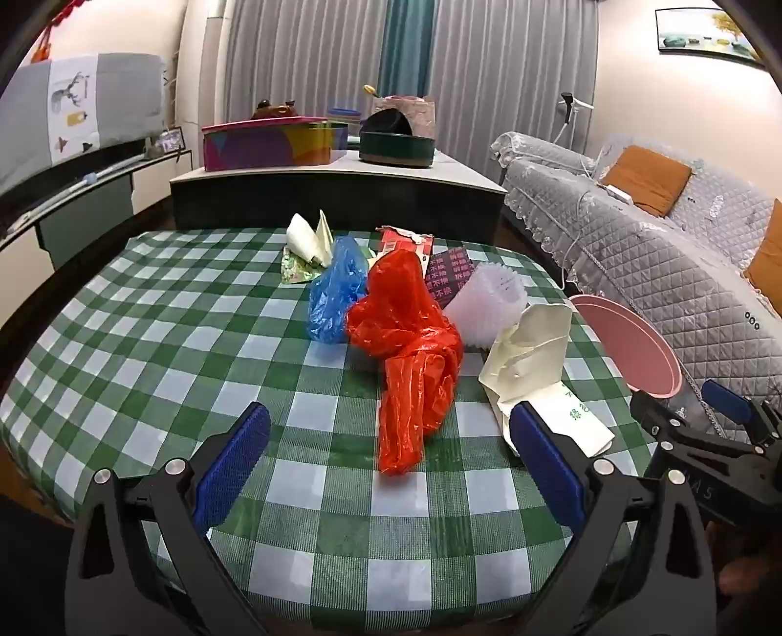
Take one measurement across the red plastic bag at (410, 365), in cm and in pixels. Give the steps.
Physical size ≈ 11.8 cm
Opposite edges: (385, 254), (427, 435)
Size in the image = √((427 - 385)² + (435 - 254)²) = 186 px
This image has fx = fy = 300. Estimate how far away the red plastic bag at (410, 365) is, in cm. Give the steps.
Depth = focal length · physical size / size in the image = 300 · 11.8 / 186 = 19.0 cm
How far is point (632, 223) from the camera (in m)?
0.634
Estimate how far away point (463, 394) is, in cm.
22.2
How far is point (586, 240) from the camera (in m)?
0.865
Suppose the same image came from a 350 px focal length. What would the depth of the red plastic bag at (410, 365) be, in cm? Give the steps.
Depth = focal length · physical size / size in the image = 350 · 11.8 / 186 = 22.2 cm
